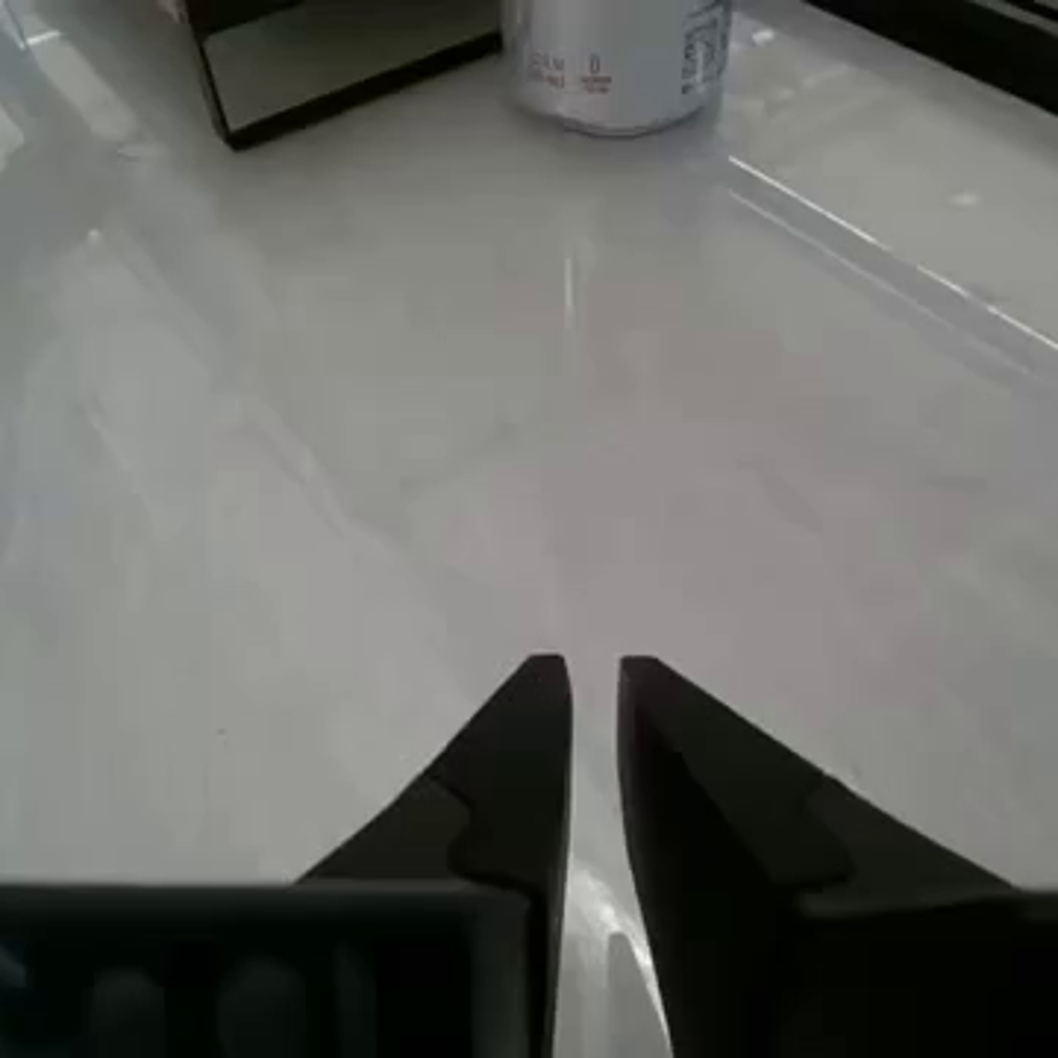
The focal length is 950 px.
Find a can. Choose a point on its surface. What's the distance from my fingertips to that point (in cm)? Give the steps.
Where the fingertips would meet: pixel (600, 697), depth ≈ 10.9 cm
Can: pixel (615, 60), depth ≈ 26.2 cm
Forward = object depth − fingertip depth = 26.2 − 10.9 = 15.3 cm
Right of the fingertips ≈ 1.9 cm
Down from the fingertips ≈ -15.0 cm
Straight-line distance = √(forward² + right² + down²) = √(15.3² + 1.9² + (-15.0)²) = 21.5 cm
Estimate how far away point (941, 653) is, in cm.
15.5
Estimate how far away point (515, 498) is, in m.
0.18
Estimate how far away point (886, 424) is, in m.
0.19
